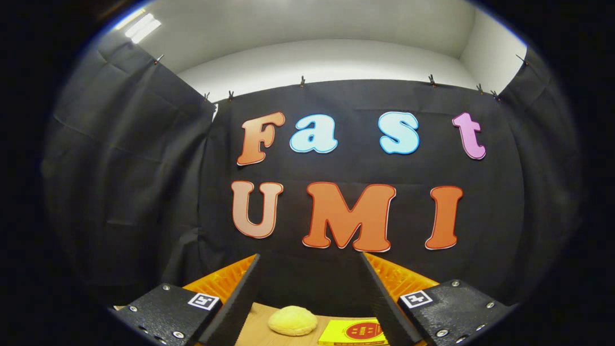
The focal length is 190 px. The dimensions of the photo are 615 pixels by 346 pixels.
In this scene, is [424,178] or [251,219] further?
[251,219]

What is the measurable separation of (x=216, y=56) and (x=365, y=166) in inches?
99.16

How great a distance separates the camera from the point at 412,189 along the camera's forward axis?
0.639 meters

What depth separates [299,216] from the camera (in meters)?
0.765

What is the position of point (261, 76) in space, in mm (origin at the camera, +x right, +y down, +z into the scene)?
(-447, -1055, 1518)

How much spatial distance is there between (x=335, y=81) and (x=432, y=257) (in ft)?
3.528

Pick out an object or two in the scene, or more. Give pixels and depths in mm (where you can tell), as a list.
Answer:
- plain wall (329, 59): 1417 mm
- yellow card (353, 333)
- cloth wall (340, 286): 628 mm

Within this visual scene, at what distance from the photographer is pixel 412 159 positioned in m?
0.667

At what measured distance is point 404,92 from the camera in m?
0.752

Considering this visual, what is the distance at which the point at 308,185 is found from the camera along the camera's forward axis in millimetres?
787

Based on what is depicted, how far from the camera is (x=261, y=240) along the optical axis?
795 millimetres

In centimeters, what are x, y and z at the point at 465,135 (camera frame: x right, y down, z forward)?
(71.2, -20.4, 59.9)

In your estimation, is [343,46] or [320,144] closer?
[320,144]

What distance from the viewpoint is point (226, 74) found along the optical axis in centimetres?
167.5

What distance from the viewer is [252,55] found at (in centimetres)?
167.5

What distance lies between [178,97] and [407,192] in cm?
133.0

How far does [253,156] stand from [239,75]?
53.24 inches

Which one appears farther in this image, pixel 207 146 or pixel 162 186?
pixel 207 146
